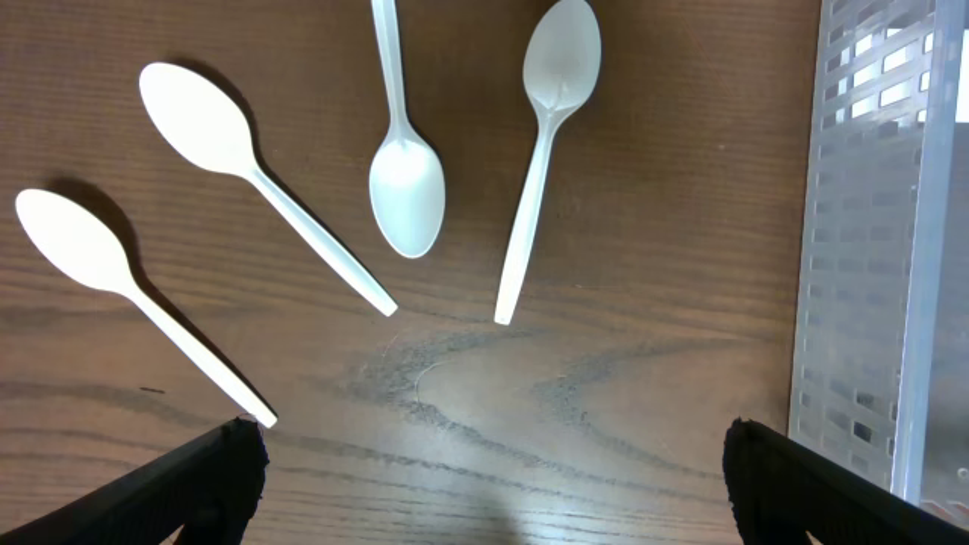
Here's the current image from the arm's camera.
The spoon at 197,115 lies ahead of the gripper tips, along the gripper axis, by 7 in.
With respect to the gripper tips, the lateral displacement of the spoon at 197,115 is 6 in left.
